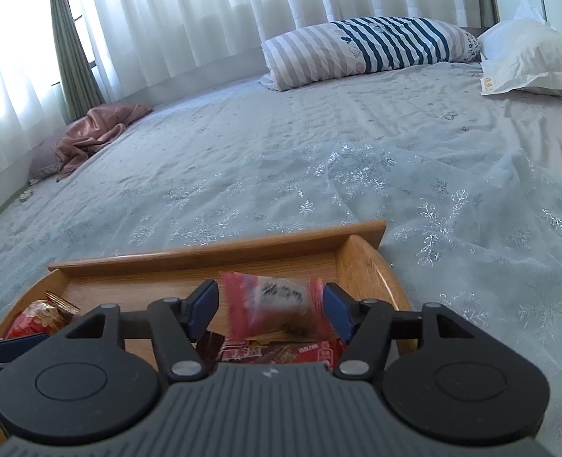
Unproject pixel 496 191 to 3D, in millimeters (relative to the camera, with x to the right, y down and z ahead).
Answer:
(192, -30, 202)

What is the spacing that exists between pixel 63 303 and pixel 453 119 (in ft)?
2.02

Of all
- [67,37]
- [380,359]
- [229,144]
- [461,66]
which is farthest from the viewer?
[67,37]

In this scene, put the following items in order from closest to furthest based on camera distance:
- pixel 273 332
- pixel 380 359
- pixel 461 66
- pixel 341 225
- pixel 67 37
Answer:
pixel 380 359
pixel 273 332
pixel 341 225
pixel 461 66
pixel 67 37

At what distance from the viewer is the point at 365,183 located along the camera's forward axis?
0.27m

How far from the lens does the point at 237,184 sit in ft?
1.18

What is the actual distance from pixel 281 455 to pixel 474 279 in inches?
7.11

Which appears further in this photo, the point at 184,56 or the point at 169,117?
the point at 184,56

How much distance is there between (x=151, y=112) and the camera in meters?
1.35

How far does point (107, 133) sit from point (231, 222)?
3.378 ft

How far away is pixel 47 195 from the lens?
0.68 metres

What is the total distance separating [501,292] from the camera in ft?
0.48

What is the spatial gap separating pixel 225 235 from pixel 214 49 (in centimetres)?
134.9

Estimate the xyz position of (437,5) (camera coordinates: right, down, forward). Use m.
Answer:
(0.827, -1.136, 0.980)

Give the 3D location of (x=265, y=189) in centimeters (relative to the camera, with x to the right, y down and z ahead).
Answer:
(-1.9, -4.6, 33.4)

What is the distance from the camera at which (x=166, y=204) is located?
0.37 metres

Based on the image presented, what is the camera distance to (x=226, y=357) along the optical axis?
0.472 ft

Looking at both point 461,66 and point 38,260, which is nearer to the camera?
point 38,260

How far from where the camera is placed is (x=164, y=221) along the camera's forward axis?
33.4 cm

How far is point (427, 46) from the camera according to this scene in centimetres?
82.5

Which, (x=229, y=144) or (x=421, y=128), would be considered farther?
(x=229, y=144)

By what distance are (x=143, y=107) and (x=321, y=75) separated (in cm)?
100.6
